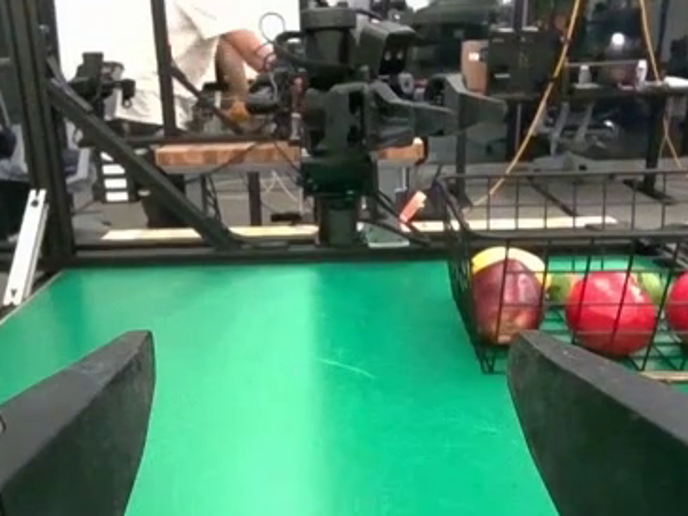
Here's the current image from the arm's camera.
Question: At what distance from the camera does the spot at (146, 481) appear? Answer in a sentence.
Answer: The distance from the camera to the spot at (146, 481) comes out to 371 mm.

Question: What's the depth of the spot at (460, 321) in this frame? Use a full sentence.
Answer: The distance from the camera to the spot at (460, 321) is 593 mm.

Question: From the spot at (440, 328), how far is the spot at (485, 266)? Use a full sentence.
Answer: The spot at (440, 328) and the spot at (485, 266) sit about 78 mm from each other.

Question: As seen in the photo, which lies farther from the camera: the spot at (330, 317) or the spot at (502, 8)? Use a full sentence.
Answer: Depth comparison of the spot at (330, 317) and the spot at (502, 8): the farther is the spot at (502, 8).

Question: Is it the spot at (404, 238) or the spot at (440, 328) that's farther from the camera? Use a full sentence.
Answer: Checking the spot at (404, 238) against the spot at (440, 328), the farther from the camera turns out to be the spot at (404, 238).

